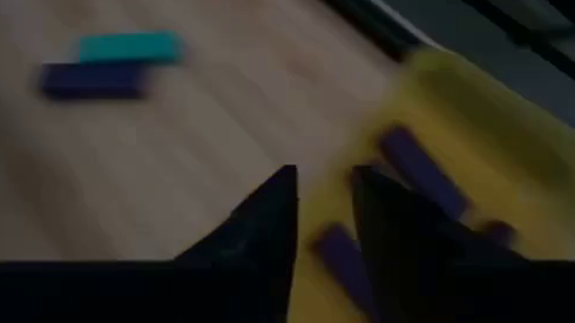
Prompt: If we only count the gripper's forward direction, how far is the cyan block at 128,45 from the fingertips (cm)?
Response: 19.8

